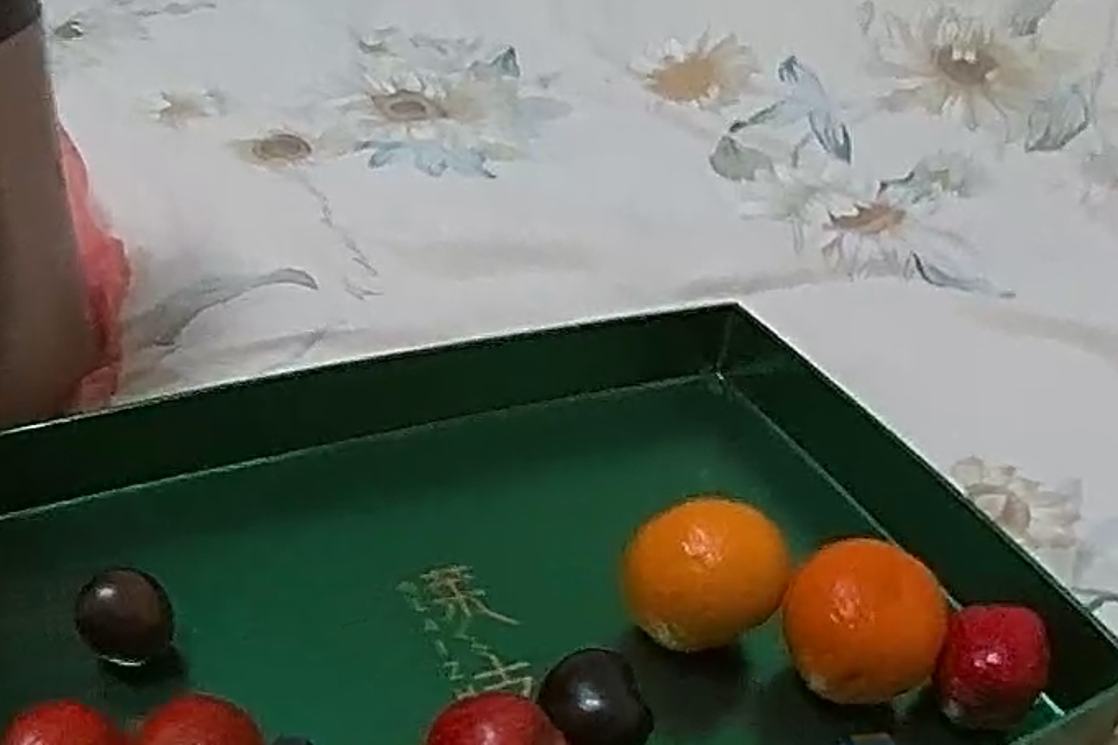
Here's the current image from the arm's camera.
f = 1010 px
<question>To slide the green tray near (383, 535) to the horizontal centre of the photo, which way should it move, right or left?</question>
<answer>Right</answer>
<question>Which side border of the image, left or right, has less space between it and the green tray near (383, 535)?</question>
<answer>Left</answer>
